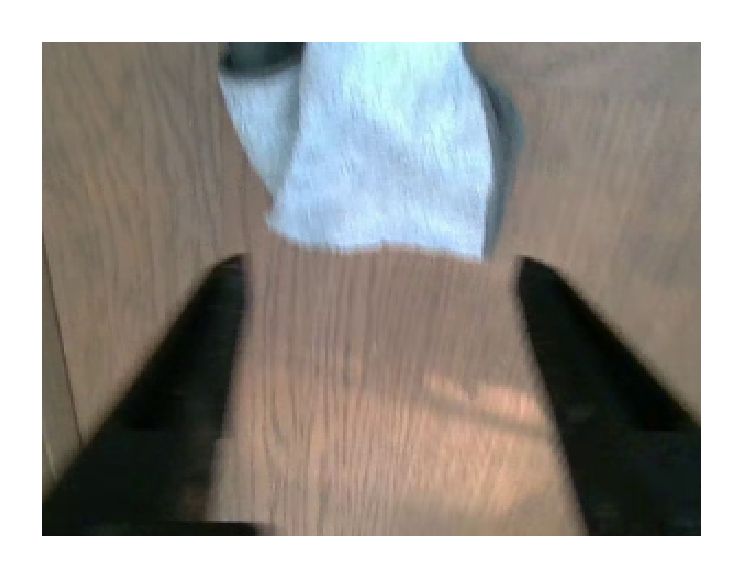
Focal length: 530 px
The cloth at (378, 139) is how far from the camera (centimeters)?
Maybe 22.6 cm.
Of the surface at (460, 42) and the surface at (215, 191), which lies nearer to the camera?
It looks like the surface at (460, 42) is nearer.
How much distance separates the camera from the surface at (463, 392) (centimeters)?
That's 33.9 cm.
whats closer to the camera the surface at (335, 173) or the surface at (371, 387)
The surface at (335, 173) sits closer.
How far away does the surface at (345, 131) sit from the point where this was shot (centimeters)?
Somewhere near 22.4 cm.
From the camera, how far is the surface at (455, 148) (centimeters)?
Looks like 22.8 cm.
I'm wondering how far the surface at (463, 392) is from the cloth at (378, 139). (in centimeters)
Roughly 18.1 cm.
